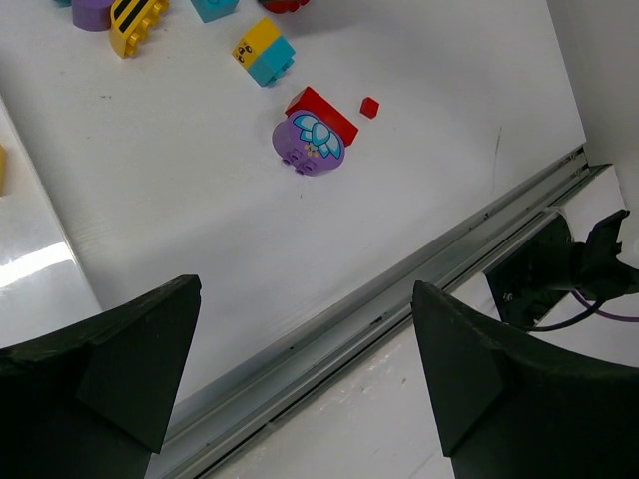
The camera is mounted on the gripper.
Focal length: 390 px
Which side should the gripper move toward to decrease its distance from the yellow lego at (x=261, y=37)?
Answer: left
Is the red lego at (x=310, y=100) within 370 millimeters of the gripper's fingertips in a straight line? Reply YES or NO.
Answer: YES
